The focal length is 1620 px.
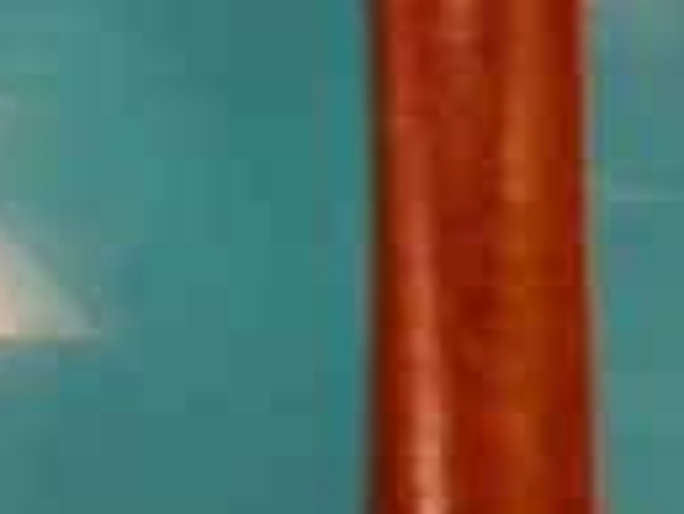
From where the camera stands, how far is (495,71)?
0.261ft

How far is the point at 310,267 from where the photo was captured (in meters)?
0.146

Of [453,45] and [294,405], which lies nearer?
[453,45]

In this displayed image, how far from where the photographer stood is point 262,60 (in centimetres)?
14.7

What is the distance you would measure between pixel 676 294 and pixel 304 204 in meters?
0.034

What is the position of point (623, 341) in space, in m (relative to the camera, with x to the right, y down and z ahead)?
(0.025, 0.008, 0.144)

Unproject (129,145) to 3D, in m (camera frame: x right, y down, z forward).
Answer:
(-0.019, -0.010, 0.148)

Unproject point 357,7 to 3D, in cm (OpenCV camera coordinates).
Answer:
(0.1, -2.3, 14.7)

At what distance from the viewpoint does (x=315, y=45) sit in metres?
0.147

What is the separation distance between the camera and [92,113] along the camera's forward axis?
148 mm

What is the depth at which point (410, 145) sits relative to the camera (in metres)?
0.081

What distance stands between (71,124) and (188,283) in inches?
0.71

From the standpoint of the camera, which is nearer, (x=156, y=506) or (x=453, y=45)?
(x=453, y=45)

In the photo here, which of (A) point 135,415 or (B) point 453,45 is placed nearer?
(B) point 453,45

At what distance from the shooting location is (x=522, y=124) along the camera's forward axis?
8.0cm

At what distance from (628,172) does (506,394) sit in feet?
0.224

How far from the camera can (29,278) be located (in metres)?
0.148

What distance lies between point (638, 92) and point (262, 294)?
3.8cm

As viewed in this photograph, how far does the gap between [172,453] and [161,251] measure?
0.060ft

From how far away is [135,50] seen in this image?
148 mm
